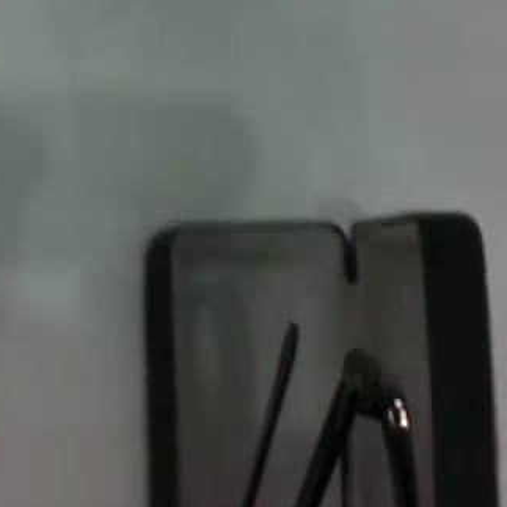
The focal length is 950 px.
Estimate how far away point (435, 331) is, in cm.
23.1
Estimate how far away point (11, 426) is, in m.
0.249
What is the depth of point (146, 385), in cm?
26.9
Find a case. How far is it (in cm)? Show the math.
Position in the image: (178, 383)
Endpoints: (146, 376), (489, 367)
Size in the image = √((489 - 146)² + (376 - 367)²) = 343 px
Real size ≈ 9.2 cm
Distance from the camera = focal length · real size / size in the image = 950 · 9.2 / 343 = 25.5 cm
